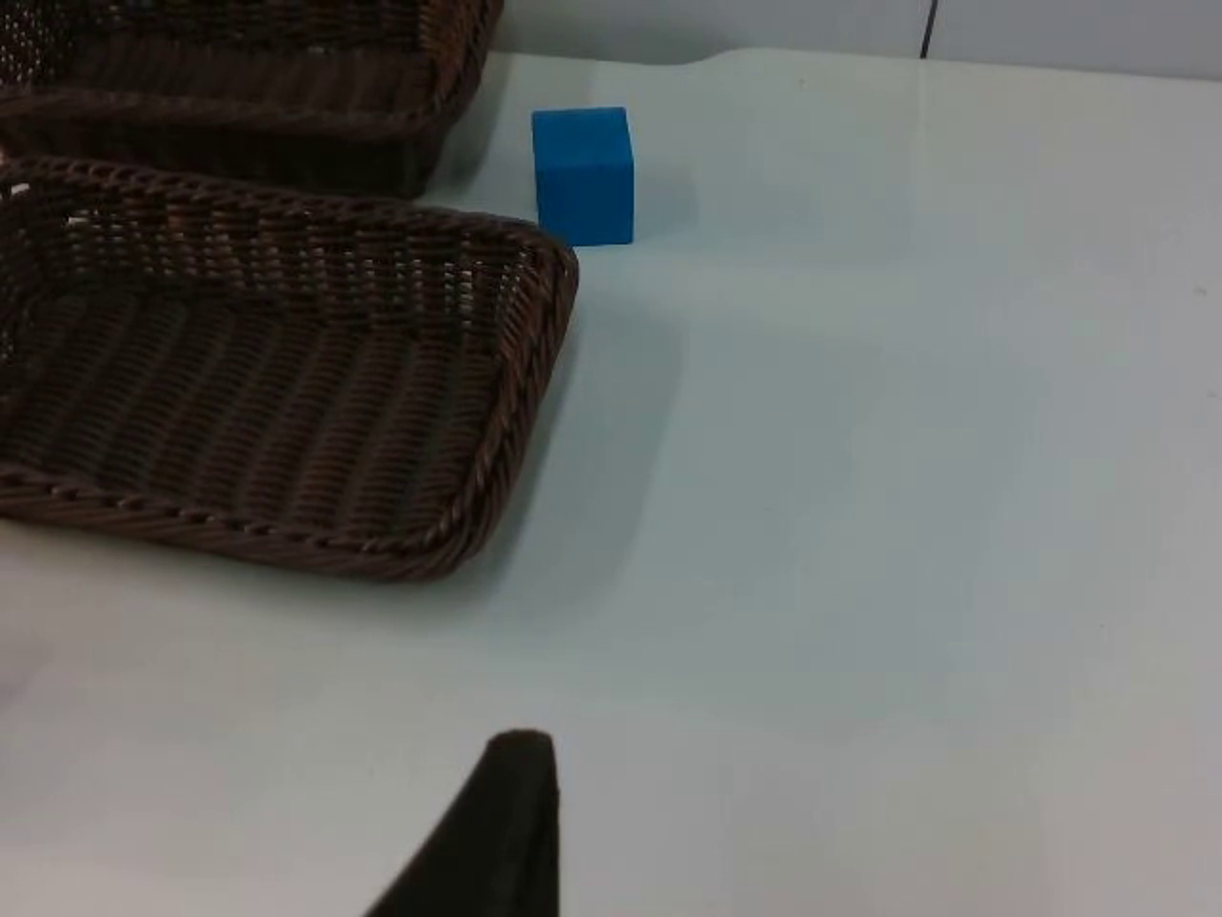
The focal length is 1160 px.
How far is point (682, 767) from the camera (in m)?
0.415
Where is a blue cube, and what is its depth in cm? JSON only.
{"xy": [583, 172], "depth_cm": 57.1}
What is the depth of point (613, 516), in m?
0.490
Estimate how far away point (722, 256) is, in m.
0.600
